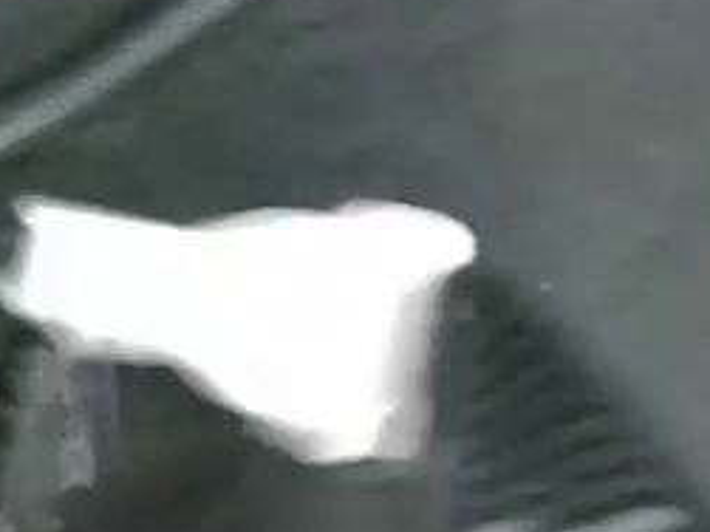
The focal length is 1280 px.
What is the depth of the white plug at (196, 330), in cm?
11.4
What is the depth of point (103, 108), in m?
0.109
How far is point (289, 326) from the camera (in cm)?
11.3
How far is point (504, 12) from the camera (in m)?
0.124
